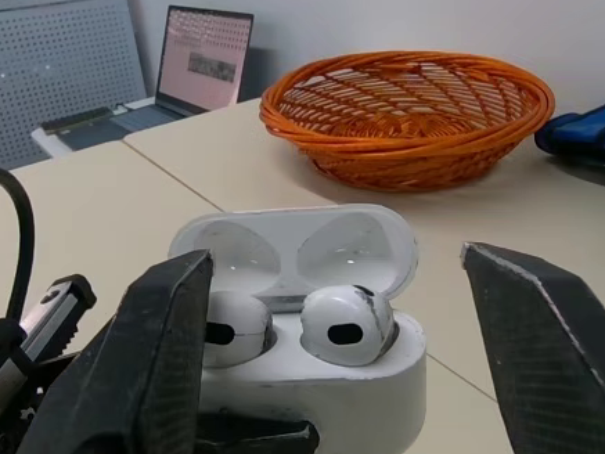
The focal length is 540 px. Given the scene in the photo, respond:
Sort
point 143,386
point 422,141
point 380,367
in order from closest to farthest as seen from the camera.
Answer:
point 143,386, point 380,367, point 422,141

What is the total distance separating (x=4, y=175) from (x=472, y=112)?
56.4cm

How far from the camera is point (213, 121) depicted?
745mm

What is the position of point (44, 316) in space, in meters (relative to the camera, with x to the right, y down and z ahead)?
(-0.083, 0.029, 0.172)

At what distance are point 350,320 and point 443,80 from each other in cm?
61.1

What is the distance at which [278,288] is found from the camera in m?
0.14

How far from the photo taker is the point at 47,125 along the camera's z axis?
1.24m

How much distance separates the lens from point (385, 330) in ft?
0.40

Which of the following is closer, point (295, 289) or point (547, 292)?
point (547, 292)

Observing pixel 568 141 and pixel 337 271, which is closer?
pixel 337 271

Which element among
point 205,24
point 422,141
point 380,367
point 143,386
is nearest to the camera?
point 143,386

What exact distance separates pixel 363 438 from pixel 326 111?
57.9cm

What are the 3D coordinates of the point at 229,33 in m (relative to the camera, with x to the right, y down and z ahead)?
(-0.144, -0.380, 1.042)

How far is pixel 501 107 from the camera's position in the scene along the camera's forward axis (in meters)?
0.61

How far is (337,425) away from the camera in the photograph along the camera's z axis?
0.406ft

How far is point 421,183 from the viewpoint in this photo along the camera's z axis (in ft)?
1.72

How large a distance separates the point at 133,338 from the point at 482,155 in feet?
1.55

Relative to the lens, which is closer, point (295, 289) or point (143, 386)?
point (143, 386)

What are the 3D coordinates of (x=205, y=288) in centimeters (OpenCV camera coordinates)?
(-1.7, 1.1, 9.7)

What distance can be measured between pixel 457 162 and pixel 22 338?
419 millimetres

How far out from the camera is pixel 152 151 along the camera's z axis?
2.190 ft

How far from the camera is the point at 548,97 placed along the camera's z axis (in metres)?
0.54
